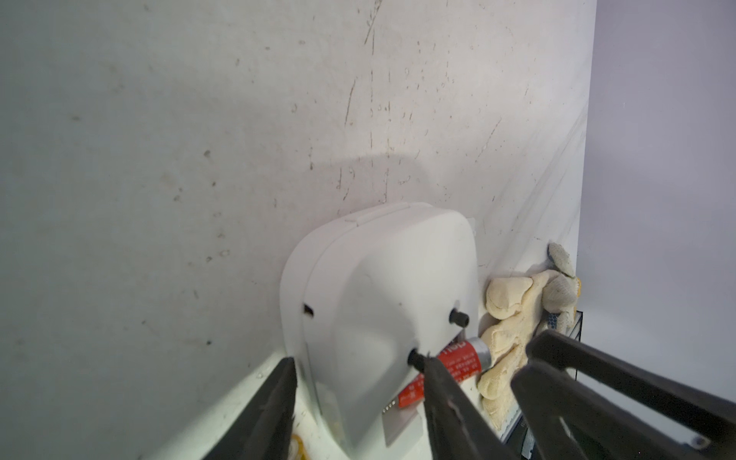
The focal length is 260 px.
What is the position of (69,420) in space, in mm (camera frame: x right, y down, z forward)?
(-79, 49, 70)

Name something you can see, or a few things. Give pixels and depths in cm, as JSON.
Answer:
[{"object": "alarm", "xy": [378, 278], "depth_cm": 8.6}, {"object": "red battery", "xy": [457, 358], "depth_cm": 11.6}]

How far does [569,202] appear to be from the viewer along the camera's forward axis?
0.396 m

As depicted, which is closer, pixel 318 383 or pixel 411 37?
pixel 318 383

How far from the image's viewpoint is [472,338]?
4.98 inches

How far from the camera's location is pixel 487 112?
0.202m

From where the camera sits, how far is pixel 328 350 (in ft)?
0.258

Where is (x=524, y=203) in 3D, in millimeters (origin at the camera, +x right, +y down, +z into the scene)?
(173, -23, 274)

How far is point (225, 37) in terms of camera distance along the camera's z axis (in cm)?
8.4

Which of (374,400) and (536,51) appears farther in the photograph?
(536,51)

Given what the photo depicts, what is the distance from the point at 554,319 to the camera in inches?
11.83

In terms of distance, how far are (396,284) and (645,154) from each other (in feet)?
1.920

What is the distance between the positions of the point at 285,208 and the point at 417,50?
4.41 inches

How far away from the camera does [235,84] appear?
0.285 ft

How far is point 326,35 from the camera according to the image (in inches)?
4.18

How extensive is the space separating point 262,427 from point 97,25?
0.103m

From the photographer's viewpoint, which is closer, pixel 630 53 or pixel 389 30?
pixel 389 30
